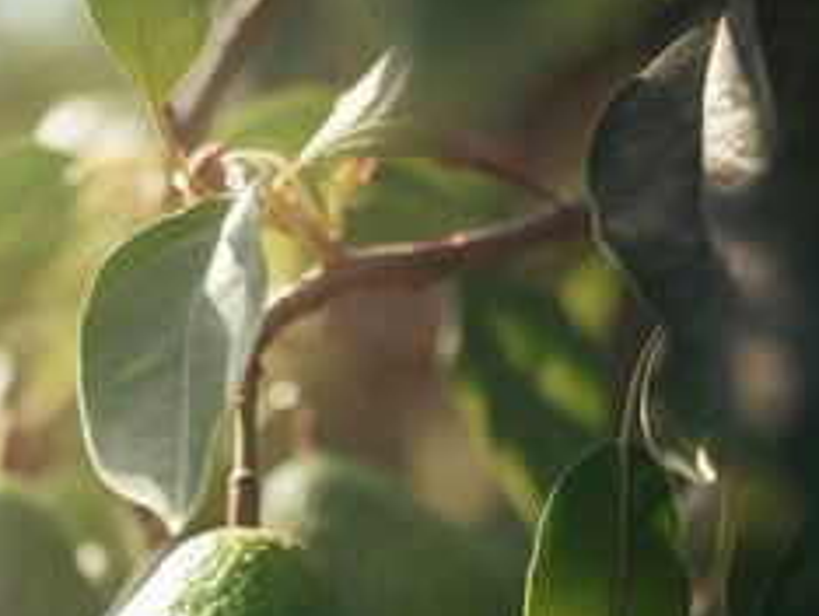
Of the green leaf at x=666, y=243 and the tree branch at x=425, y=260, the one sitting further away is the tree branch.
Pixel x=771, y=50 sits 52.1 cm from the camera.
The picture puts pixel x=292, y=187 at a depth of 63.4 cm.
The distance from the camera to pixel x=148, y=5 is 61.0 cm.
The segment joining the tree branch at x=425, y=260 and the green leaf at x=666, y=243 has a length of 10.5 cm.
